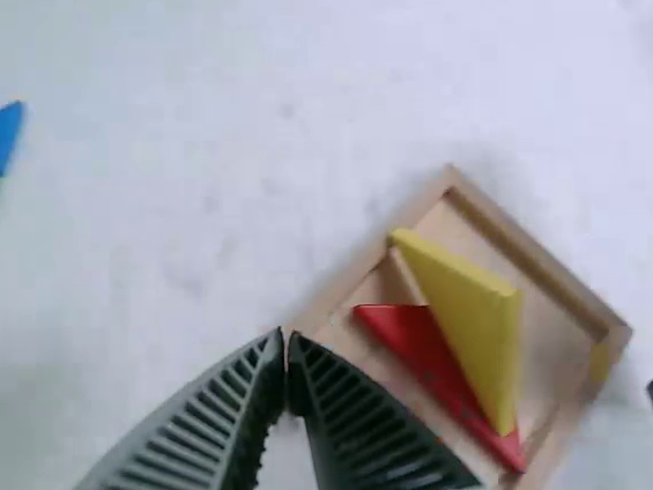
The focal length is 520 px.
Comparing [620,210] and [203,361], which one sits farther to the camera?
[620,210]

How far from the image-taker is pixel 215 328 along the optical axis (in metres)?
0.21

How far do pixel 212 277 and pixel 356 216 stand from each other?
0.07 meters

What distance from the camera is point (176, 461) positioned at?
0.09 meters

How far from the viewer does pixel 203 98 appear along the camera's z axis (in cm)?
25.3

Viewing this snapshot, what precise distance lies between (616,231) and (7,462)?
0.935ft

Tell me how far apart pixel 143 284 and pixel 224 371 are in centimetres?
12.0

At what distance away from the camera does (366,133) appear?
262mm

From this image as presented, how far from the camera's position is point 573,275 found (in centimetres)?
25.2

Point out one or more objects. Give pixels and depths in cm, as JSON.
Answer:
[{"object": "tray", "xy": [527, 269], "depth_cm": 25.4}, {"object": "bare desk", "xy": [234, 113], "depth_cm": 25.2}]

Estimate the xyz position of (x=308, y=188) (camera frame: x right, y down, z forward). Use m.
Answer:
(-0.009, -0.026, 0.244)

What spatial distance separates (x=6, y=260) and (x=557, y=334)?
0.789 feet

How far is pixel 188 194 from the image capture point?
0.23 meters

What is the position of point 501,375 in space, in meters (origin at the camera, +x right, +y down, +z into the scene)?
(0.069, 0.052, 0.209)

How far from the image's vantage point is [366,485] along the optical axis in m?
0.08

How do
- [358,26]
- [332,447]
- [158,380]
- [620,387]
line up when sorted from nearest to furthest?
1. [332,447]
2. [158,380]
3. [620,387]
4. [358,26]

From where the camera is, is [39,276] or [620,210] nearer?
[39,276]

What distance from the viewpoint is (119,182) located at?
0.753 ft
